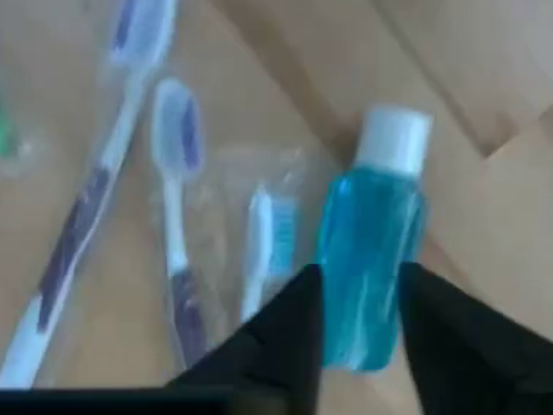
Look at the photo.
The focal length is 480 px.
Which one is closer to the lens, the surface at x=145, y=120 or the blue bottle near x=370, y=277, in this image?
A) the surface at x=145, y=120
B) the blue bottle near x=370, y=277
B
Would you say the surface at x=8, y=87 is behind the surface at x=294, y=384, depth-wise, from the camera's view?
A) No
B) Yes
B
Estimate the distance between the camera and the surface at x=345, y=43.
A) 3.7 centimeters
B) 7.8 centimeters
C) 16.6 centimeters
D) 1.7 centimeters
C
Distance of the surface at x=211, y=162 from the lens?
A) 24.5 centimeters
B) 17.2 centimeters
B
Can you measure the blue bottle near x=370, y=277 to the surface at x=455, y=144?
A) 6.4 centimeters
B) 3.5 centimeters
A
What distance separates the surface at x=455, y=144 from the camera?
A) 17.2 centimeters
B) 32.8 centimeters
A
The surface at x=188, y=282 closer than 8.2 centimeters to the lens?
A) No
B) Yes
A
